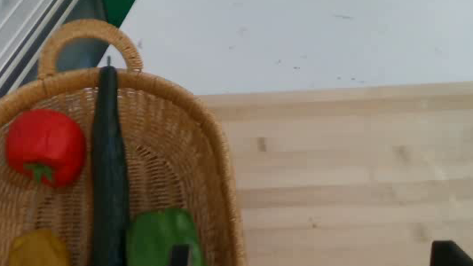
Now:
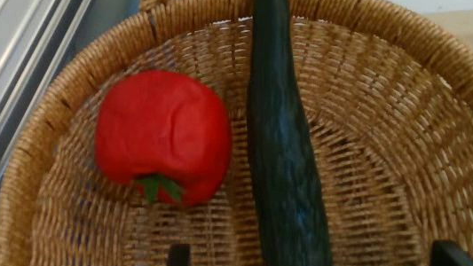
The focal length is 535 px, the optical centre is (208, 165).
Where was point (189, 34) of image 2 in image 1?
[67, 93]
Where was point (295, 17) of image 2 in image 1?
[126, 88]
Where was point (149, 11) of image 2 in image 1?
[43, 79]
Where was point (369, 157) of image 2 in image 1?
[168, 166]
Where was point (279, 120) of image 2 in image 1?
[106, 134]
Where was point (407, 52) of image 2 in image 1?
[181, 109]
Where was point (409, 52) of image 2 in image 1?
[182, 109]
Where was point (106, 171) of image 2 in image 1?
[10, 161]
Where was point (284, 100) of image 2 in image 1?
[109, 125]
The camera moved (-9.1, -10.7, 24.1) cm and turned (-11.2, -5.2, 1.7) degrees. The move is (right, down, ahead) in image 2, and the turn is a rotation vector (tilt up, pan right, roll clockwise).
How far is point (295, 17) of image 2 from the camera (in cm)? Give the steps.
Match in image 1: (126, 88)
Lens distortion: small
With the camera's turn undone = (126, 88) rotated by (11.2, 5.2, -1.7) degrees = (169, -20)
Shift in x = 169 - 295 = -126 px
Pixels from centre = 169 - 208 = -39 px
Depth = (focal length * move right - pixels from centre * move ahead) / shift = (535 * (-9.1) - (-39) * 24.1) / (-126) = (-4868.5 - (-939.9)) / (-126) = -3928.6 / (-126) = 31.2 cm
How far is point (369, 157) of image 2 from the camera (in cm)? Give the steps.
Match in image 1: (168, 166)
Lens distortion: small
With the camera's turn undone = (168, 166) rotated by (11.2, 5.2, -1.7) degrees = (215, 61)
Shift in x = 215 - 369 = -154 px
Pixels from centre = 215 - 208 = 7 px
Depth = (focal length * move right - pixels from centre * move ahead) / shift = (535 * (-9.1) - 7 * 24.1) / (-154) = (-4868.5 - 168.7) / (-154) = -5037.2 / (-154) = 32.7 cm
